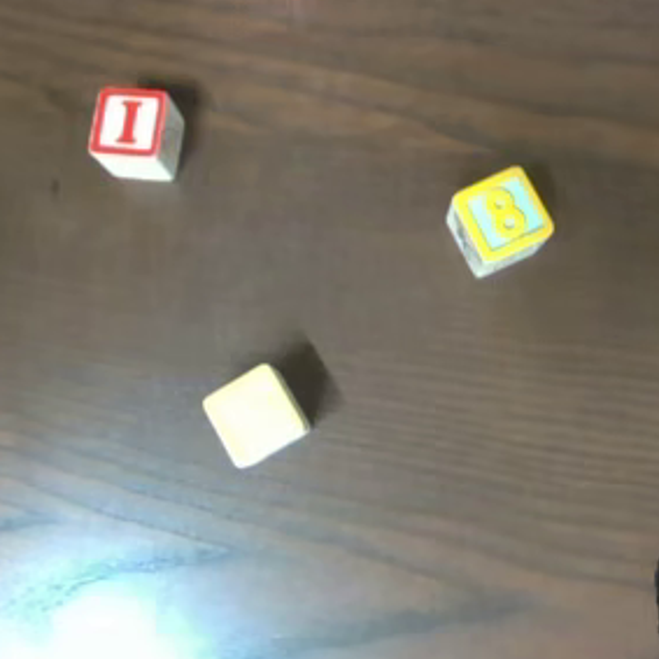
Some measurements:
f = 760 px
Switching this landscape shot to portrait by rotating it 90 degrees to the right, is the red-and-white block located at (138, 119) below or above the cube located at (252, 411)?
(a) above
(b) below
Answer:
(a)
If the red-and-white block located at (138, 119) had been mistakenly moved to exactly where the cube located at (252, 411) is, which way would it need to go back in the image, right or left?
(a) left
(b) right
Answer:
(a)
